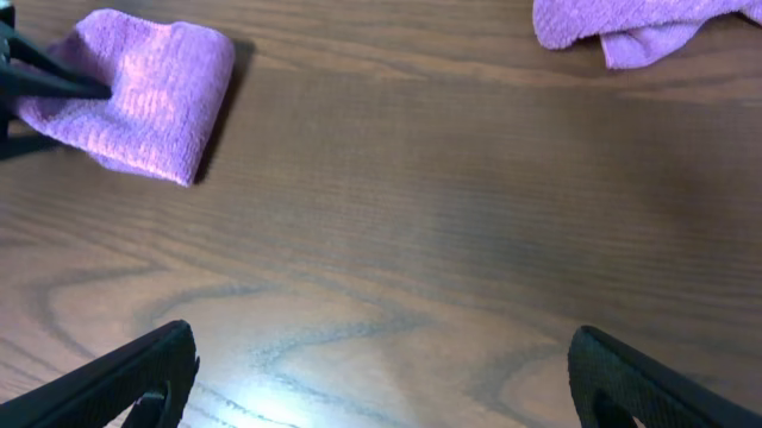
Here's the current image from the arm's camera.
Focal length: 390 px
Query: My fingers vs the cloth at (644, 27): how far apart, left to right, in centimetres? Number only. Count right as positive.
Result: 18.1
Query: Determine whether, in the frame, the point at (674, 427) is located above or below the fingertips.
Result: below
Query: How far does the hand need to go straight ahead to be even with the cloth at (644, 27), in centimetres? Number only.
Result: 21.9
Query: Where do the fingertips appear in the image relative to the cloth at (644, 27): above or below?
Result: below
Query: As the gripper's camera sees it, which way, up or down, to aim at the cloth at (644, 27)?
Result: up
